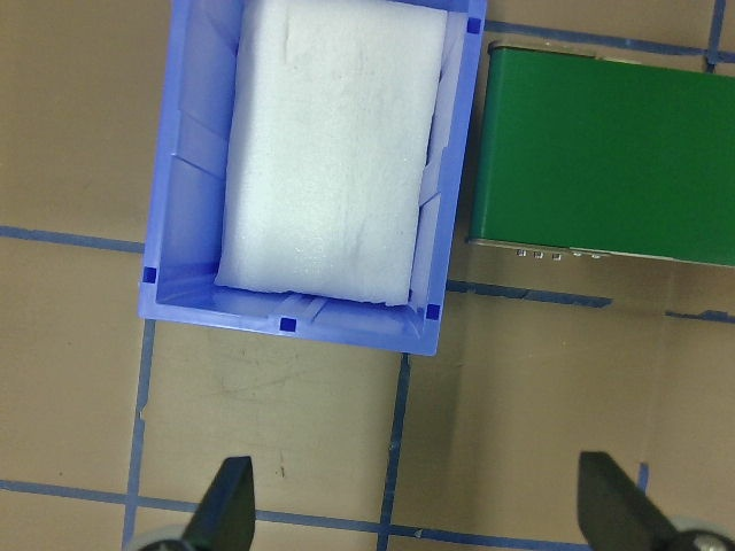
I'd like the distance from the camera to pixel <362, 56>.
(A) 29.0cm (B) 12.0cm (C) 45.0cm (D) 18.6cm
C
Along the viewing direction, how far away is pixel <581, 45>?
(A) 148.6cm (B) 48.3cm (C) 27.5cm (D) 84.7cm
B
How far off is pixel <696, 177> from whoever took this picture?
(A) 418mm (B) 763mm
A
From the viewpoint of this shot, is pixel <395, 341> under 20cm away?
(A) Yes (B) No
B
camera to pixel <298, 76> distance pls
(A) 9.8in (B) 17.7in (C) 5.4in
B
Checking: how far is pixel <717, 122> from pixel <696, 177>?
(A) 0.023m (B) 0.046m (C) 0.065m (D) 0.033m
B
